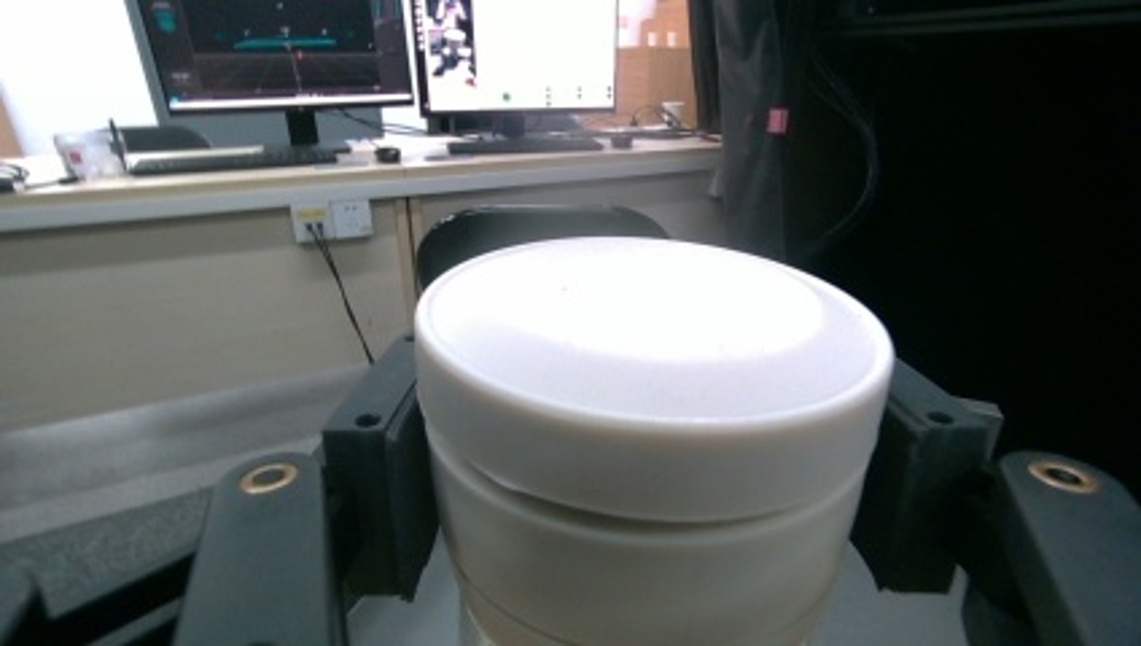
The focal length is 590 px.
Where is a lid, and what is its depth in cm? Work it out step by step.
Position in the image: (652, 370)
Edges: (417, 355), (880, 401)
Span in the image = √((880 - 417)² + (401 - 355)²) = 465 px
True span ≈ 5.4 cm
Distance = focal length · true span / span in the image = 590 · 5.4 / 465 = 6.9 cm
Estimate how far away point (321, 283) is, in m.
1.426
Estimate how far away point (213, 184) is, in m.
1.251
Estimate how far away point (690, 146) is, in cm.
177.4
